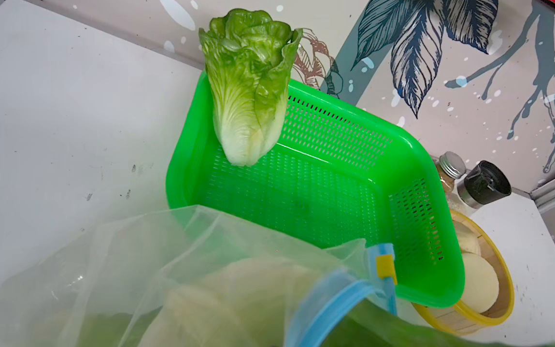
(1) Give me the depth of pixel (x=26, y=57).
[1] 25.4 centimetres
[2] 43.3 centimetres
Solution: [2] 43.3 centimetres
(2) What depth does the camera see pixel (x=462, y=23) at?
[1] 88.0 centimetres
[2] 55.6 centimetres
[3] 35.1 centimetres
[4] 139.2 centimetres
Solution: [2] 55.6 centimetres
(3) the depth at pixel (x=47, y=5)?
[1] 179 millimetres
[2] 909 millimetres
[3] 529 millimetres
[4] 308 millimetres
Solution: [3] 529 millimetres
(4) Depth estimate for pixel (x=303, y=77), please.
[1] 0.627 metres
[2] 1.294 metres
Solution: [1] 0.627 metres
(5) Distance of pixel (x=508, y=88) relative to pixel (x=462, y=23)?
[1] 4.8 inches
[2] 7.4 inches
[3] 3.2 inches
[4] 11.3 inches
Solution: [2] 7.4 inches
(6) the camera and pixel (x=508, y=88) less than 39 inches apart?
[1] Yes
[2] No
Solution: [1] Yes
